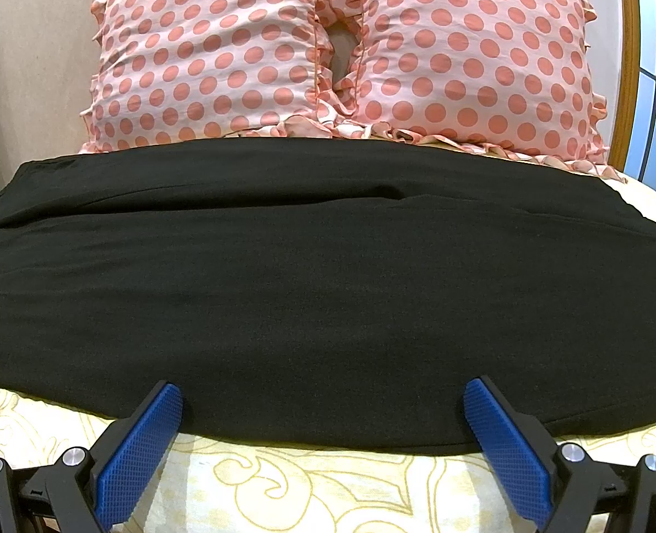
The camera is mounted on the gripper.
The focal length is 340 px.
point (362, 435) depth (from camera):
10.0 centimeters
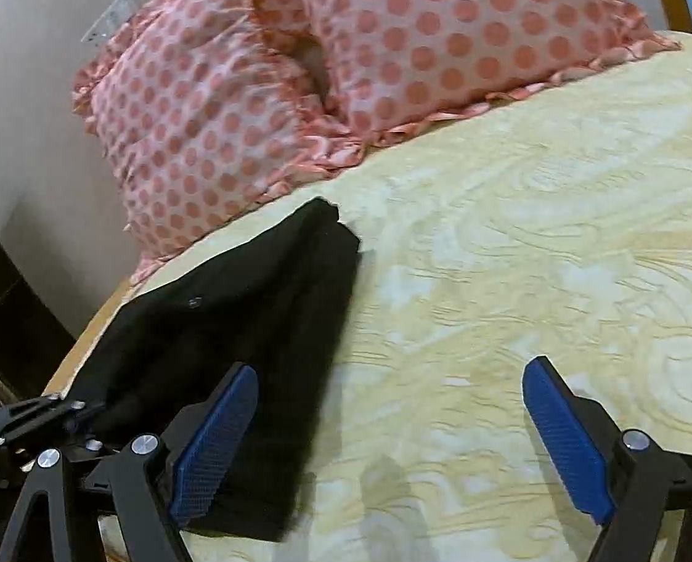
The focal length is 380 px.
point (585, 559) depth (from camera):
6.9 centimeters
